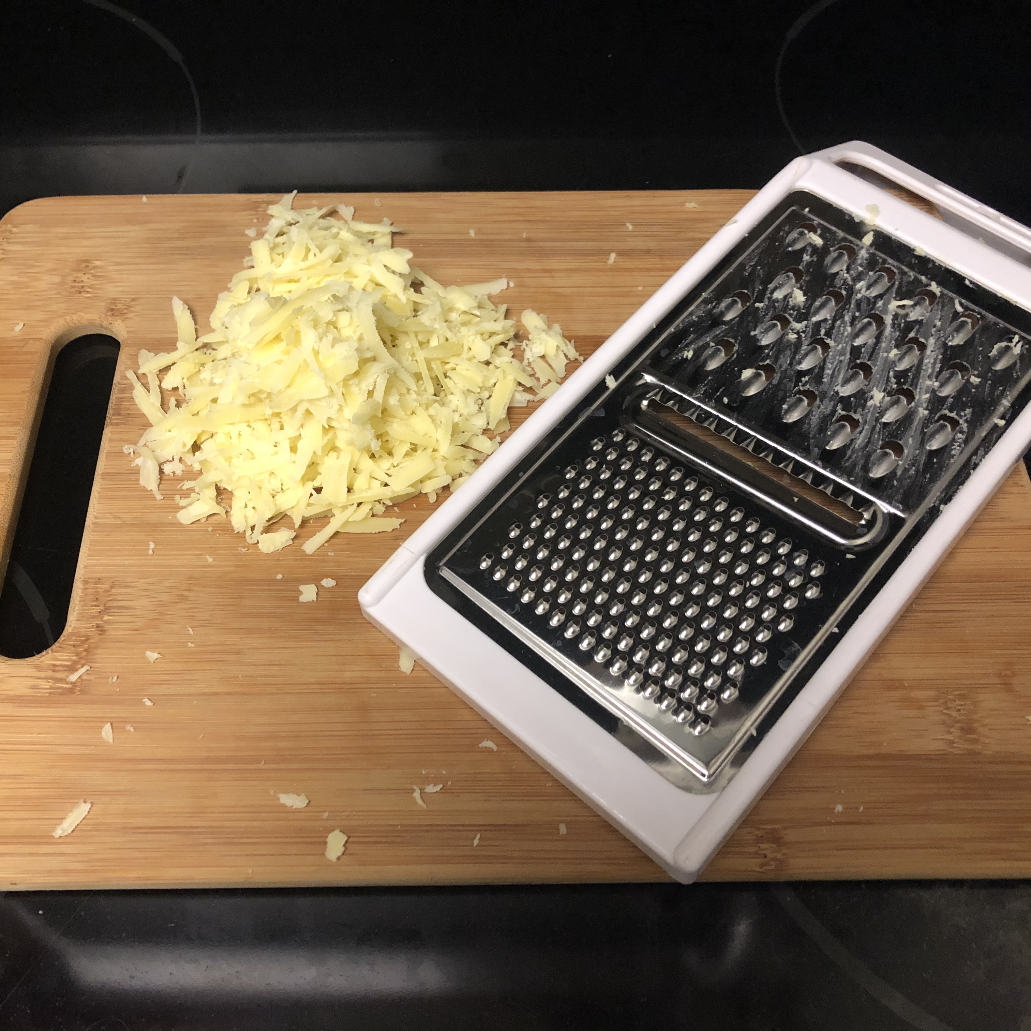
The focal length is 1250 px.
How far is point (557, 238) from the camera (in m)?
0.390
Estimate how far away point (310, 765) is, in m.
0.315
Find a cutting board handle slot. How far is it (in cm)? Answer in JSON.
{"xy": [55, 499], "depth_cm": 36.6}
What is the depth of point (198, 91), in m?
0.454
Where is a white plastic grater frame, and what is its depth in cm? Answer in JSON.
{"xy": [573, 730], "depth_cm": 29.5}
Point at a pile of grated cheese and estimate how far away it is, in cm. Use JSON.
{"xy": [334, 384], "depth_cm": 32.8}
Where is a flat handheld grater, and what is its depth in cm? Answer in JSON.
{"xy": [745, 490], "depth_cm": 31.5}
